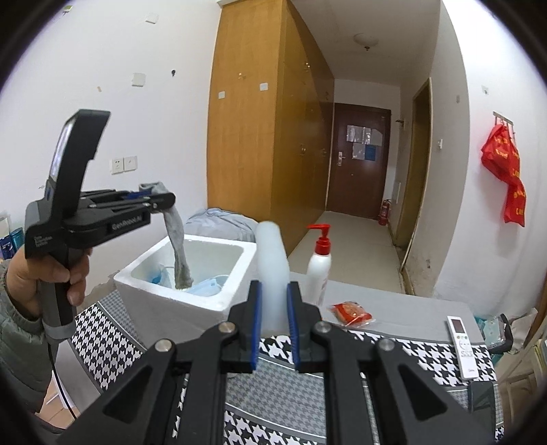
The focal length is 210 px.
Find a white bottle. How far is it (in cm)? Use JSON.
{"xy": [318, 270], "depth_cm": 35.5}
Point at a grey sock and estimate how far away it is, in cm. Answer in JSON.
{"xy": [178, 253], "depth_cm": 26.9}
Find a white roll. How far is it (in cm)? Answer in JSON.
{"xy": [271, 259], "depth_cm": 12.8}
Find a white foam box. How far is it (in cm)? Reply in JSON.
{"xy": [218, 301], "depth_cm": 21.7}
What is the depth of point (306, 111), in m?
1.85
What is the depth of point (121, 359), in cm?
24.8
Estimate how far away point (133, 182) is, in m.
1.01
